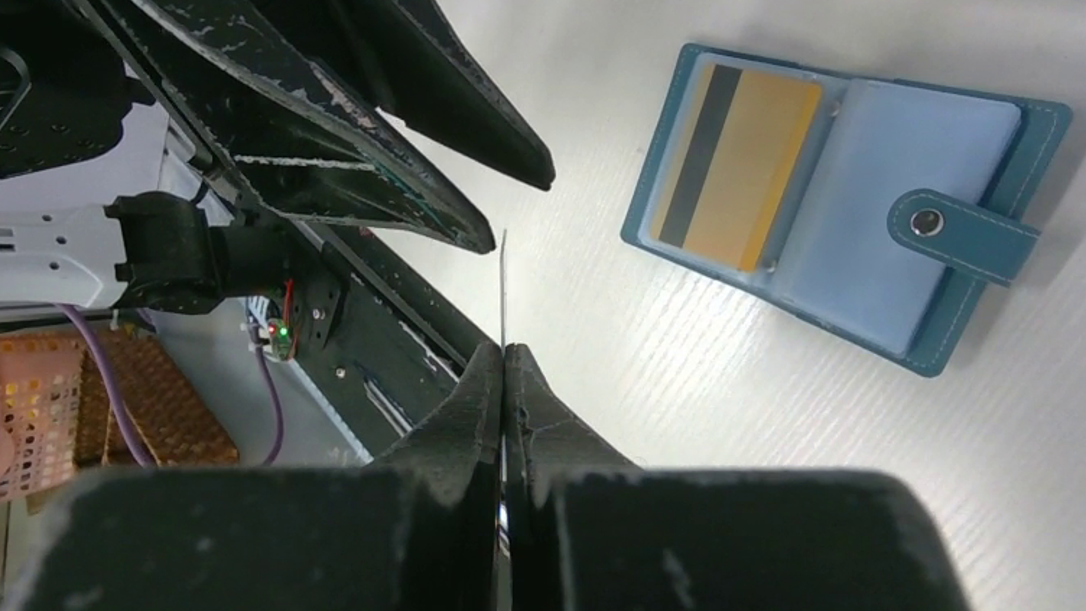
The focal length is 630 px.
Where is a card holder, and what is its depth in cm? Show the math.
Position in the image: (838, 187)
Endpoints: (659, 128), (1028, 252)
Apparent size = sqrt((1028 - 659)**2 + (252 - 128)**2) = 389 px
Real size ~ 16.1 cm
Distance = focal length * real size / apparent size = 630 * 16.1 / 389 = 26.1 cm
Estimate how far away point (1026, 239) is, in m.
0.206
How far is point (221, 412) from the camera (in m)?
0.672
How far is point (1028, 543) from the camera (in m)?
0.232
